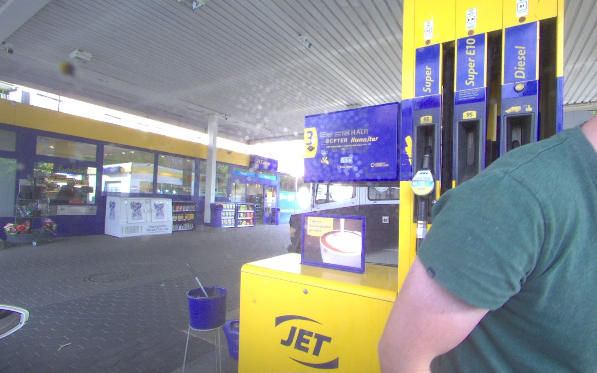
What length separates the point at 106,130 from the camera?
976 centimetres

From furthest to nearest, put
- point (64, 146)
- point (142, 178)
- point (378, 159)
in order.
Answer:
point (142, 178)
point (64, 146)
point (378, 159)

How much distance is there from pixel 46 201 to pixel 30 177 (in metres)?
0.75

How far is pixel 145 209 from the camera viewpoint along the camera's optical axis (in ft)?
32.9

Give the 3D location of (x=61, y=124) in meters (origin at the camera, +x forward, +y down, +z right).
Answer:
(8.77, -1.87, -6.81)

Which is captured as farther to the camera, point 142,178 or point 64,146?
point 142,178

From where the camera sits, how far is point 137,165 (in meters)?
15.6

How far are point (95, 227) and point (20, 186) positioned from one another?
2182 millimetres

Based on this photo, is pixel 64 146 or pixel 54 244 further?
pixel 64 146

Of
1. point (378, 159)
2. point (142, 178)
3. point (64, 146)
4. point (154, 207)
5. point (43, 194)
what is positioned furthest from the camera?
point (142, 178)

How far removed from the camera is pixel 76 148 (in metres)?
11.5

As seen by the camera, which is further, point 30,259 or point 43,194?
point 43,194

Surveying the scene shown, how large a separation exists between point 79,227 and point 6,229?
2.21 metres

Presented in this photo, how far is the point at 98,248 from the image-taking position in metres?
7.61

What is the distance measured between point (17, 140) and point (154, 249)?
15.0 feet

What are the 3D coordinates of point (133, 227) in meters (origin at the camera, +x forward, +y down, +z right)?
(9.67, 1.08, -5.25)

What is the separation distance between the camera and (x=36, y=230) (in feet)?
24.7

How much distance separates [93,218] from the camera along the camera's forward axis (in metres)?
9.59

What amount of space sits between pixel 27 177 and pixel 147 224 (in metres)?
3.27

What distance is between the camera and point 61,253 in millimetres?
6862

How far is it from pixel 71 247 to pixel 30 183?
77.9 inches

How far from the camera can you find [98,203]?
9712 millimetres

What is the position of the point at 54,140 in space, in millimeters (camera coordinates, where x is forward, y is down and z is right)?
(9816, -1598, -7859)
